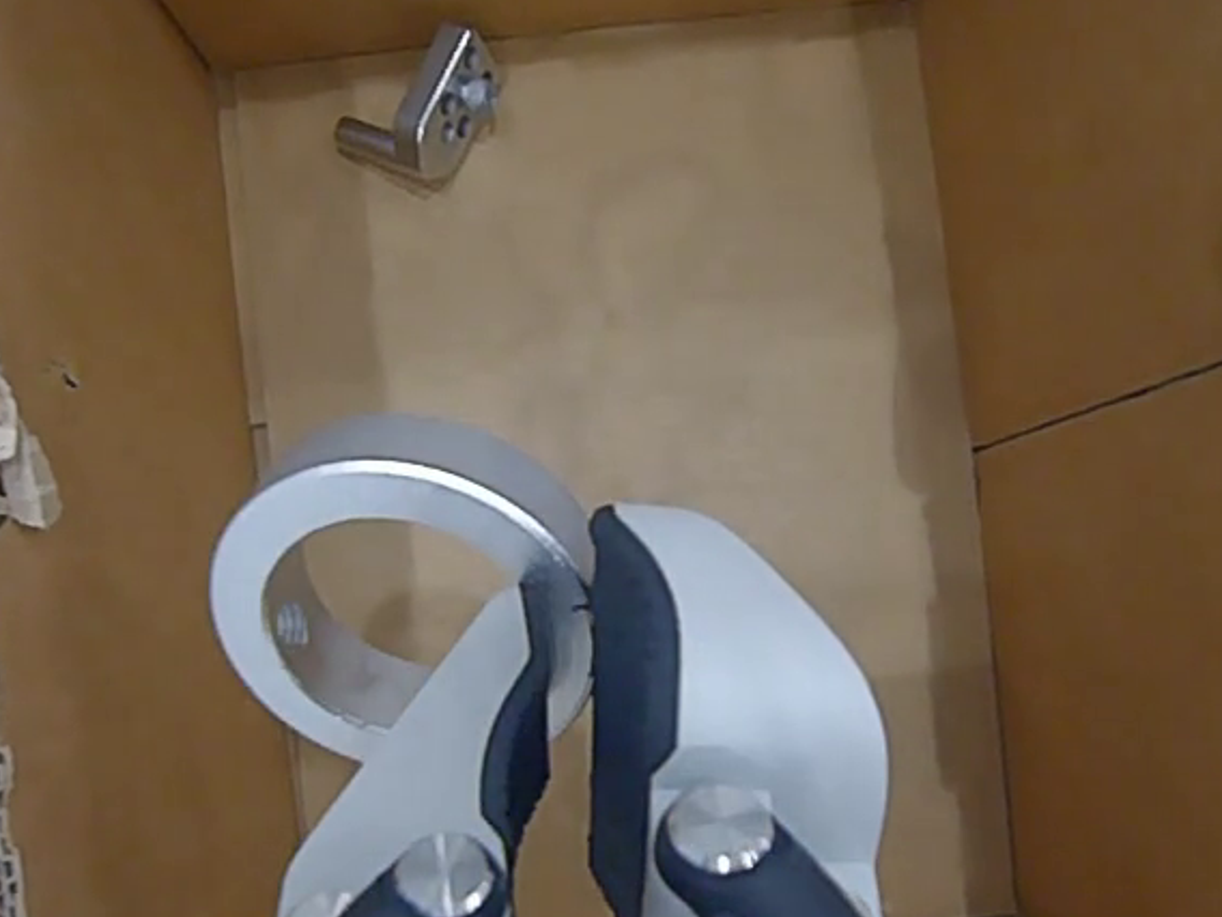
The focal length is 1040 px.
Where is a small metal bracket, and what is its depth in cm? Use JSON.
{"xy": [452, 93], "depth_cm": 29.0}
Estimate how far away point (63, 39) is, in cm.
21.2
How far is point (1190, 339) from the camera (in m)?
0.196
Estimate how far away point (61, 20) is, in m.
0.213
